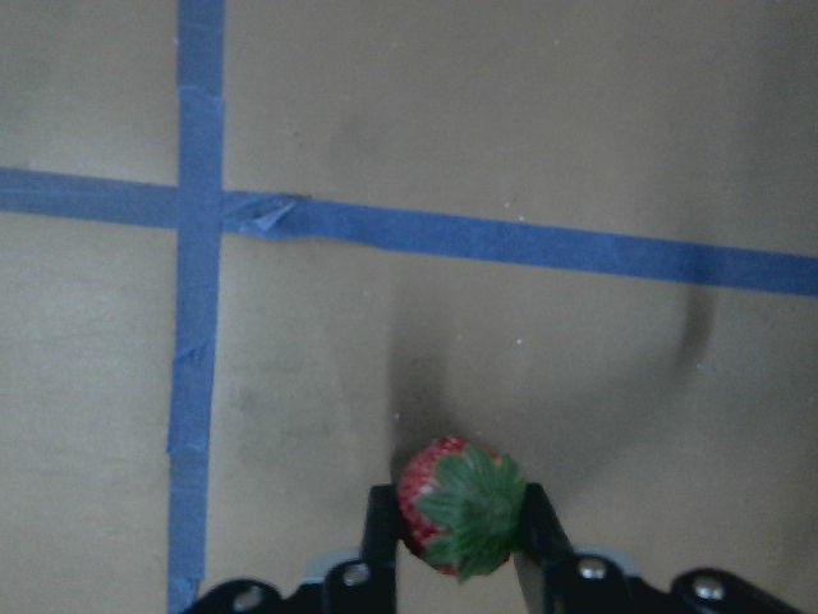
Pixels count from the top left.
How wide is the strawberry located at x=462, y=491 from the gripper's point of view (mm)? 28
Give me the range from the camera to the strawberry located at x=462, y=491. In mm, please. 136
